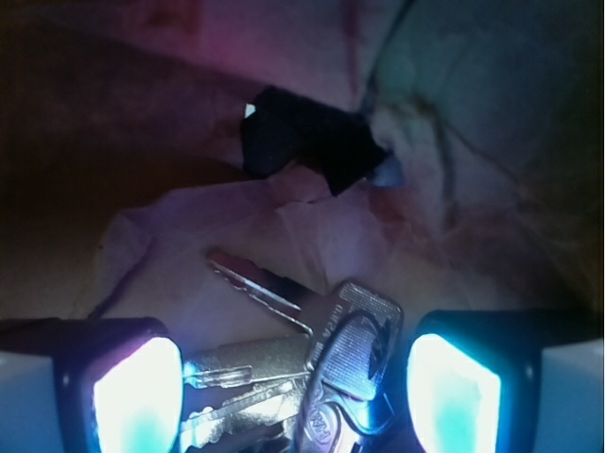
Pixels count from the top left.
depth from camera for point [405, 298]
75 millimeters
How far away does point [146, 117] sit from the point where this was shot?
78 millimeters
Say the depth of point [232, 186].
80 millimeters
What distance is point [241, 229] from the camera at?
81 millimeters
